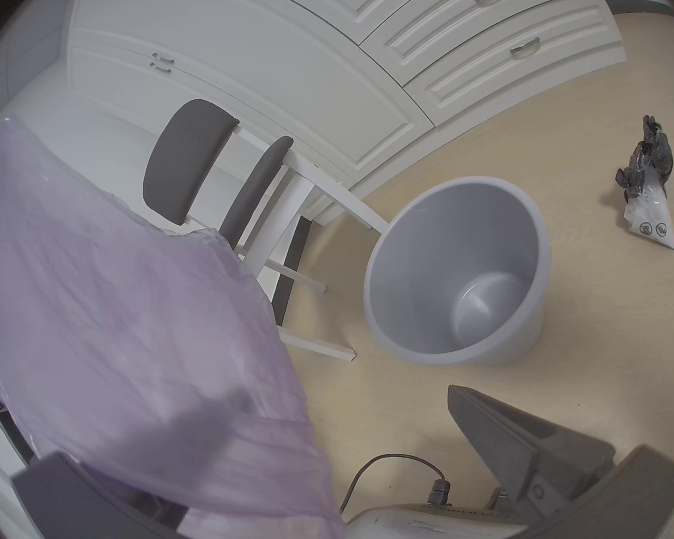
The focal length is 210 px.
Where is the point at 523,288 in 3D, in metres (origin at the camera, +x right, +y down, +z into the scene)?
(0.328, 0.028, 0.294)

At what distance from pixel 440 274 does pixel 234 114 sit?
91.9 cm

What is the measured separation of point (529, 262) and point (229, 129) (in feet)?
2.542

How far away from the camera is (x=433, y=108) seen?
57.1 cm

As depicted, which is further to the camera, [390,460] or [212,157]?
[212,157]

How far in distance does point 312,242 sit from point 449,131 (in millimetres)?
917

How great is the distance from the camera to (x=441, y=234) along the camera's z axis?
315mm

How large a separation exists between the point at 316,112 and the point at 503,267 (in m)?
0.753

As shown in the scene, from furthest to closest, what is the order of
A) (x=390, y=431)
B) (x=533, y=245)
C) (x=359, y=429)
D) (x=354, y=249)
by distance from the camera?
(x=354, y=249), (x=359, y=429), (x=390, y=431), (x=533, y=245)

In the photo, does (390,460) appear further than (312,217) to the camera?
No

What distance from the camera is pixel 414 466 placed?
299 mm

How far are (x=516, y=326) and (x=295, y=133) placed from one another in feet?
2.950

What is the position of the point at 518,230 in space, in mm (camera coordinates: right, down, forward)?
(213, -50, 201)

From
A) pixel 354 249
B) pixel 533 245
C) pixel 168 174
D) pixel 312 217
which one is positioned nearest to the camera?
pixel 533 245

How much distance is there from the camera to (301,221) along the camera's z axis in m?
1.430

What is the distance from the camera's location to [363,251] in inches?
31.26

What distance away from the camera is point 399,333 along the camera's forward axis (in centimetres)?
25.9

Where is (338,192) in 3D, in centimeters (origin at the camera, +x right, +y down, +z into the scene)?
(0.3, -13.6, 36.8)

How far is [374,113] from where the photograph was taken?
0.636 meters

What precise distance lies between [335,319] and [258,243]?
0.461 m

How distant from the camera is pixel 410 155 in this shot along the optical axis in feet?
2.495

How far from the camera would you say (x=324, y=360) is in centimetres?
69.1

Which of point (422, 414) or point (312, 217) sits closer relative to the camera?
point (422, 414)
